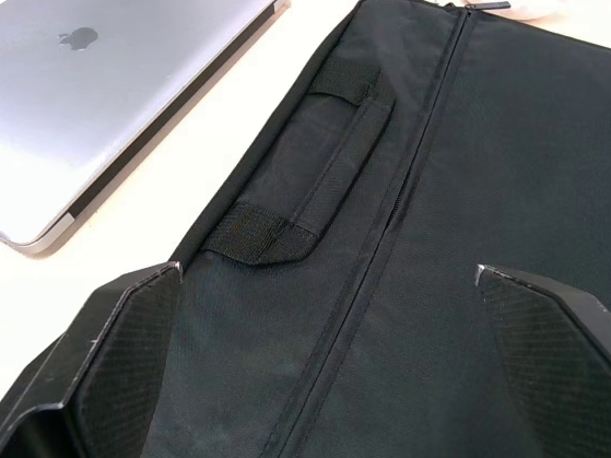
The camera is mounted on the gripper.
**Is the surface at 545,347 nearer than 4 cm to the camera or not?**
No

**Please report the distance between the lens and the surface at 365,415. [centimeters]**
19 cm

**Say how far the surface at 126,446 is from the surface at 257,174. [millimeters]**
209 mm

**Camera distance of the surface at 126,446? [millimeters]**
68 mm

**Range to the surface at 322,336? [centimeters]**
21 cm

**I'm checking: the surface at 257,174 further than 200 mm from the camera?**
Yes

